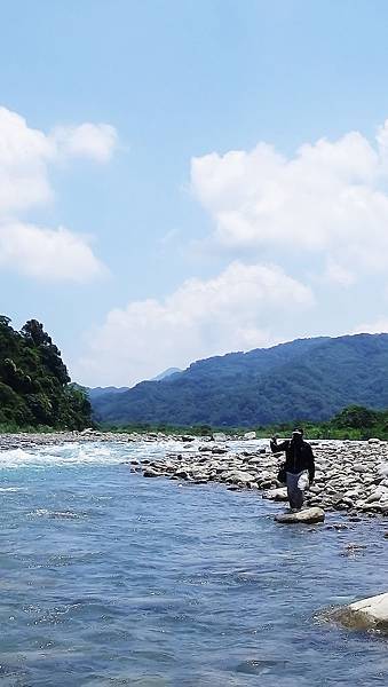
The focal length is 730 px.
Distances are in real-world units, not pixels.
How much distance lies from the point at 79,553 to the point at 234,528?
12.3 feet

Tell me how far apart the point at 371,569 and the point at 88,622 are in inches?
172

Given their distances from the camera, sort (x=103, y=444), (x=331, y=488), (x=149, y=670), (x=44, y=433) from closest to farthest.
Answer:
(x=149, y=670) < (x=331, y=488) < (x=103, y=444) < (x=44, y=433)

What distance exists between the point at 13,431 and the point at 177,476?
36.4 meters

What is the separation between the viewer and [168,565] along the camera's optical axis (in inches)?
427

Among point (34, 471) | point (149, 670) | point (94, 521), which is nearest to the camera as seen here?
point (149, 670)

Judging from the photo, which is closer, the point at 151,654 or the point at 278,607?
the point at 151,654

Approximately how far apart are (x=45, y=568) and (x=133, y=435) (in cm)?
5104

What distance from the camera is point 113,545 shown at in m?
12.2

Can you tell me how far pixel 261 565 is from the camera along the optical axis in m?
10.9

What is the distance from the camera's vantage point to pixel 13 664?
258 inches

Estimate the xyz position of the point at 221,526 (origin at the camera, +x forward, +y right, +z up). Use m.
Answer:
(14.48, 0.55, -3.64)

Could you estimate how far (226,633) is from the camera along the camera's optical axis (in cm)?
761

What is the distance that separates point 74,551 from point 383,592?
16.4 feet

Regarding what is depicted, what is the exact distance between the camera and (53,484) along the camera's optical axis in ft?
71.0

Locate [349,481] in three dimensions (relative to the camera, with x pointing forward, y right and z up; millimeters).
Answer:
(19969, 4285, -3796)

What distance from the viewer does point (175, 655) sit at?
6914mm

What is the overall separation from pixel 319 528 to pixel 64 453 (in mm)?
24251

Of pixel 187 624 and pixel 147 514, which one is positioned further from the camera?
pixel 147 514

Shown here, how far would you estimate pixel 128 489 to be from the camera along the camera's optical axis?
835 inches

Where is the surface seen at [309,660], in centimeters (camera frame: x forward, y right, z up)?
(671, 107, -293)

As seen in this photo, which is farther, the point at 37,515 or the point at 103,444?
the point at 103,444

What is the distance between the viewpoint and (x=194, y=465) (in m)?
28.4
